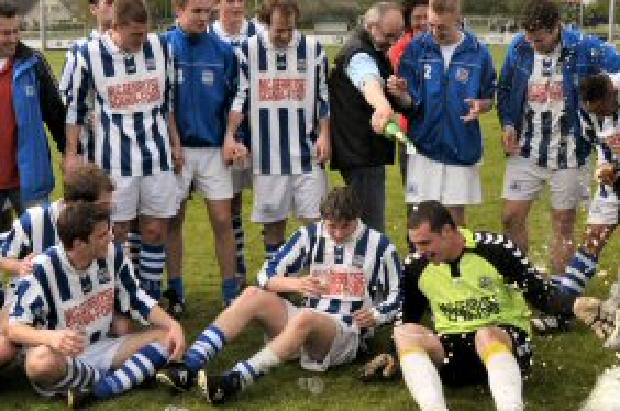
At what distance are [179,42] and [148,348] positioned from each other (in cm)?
230

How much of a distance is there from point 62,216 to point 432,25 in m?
2.96

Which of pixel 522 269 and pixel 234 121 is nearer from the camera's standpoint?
pixel 522 269

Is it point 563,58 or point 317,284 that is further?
point 563,58

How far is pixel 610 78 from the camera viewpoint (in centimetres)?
644

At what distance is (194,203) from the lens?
11.5 meters

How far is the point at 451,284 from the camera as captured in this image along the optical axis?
5.50m

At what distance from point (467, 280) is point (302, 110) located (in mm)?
2066

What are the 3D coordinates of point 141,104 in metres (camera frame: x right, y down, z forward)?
(-1.10, -0.66, 6.57)

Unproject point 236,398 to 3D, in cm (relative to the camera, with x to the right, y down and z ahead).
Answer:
(-41, 107, 551)

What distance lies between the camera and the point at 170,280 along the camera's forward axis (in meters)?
7.30

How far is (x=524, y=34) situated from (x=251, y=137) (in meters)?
1.99

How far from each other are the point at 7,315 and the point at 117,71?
1.79 m

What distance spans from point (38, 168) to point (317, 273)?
6.65 feet

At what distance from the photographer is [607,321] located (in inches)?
264

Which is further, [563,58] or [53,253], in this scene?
[563,58]

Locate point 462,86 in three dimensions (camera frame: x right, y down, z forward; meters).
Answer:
(1.05, -0.81, 6.92)

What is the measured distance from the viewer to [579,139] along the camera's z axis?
22.7 feet

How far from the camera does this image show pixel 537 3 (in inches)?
264

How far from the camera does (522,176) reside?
701cm

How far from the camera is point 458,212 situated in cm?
709
